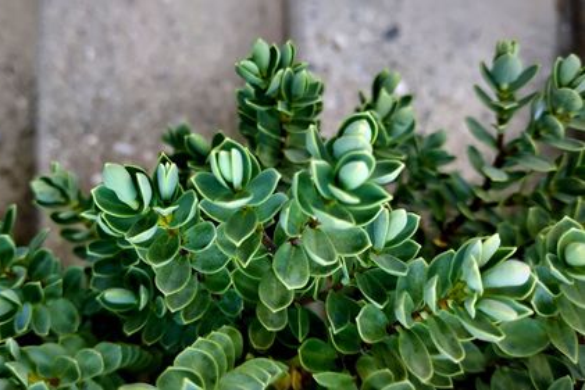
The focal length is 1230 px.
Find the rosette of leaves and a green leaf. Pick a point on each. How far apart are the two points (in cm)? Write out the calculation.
Rosette of leaves: pixel (277, 103), depth ≈ 43.3 cm
Green leaf: pixel (414, 355), depth ≈ 38.5 cm
Gap across the image ≈ 9.3 cm
Depth gap = 43.3 - 38.5 = 4.8 cm
Straight-line distance = √(gap across the image² + depth gap²) = √(9.3² + 4.8²) = 10.5 cm
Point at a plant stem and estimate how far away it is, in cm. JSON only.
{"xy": [477, 200], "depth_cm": 47.7}
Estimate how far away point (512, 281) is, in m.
0.363
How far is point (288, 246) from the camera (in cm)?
38.1
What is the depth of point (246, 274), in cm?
39.5
